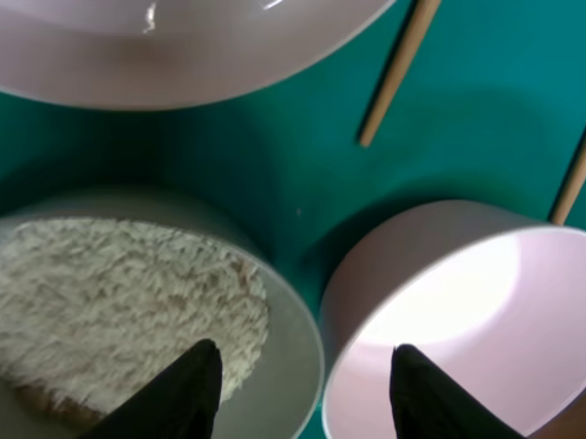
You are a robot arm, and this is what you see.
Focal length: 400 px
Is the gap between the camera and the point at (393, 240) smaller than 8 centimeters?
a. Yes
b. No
b.
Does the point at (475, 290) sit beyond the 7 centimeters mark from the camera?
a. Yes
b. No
a.
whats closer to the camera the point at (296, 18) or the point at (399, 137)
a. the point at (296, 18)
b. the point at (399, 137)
a.
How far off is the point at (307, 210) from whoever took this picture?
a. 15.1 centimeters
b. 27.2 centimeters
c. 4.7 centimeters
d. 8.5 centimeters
a.
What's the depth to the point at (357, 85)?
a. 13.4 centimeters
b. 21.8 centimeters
a.
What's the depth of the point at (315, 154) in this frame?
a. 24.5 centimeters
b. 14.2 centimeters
b.
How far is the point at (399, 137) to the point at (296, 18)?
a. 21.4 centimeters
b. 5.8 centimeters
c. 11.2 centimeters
b.
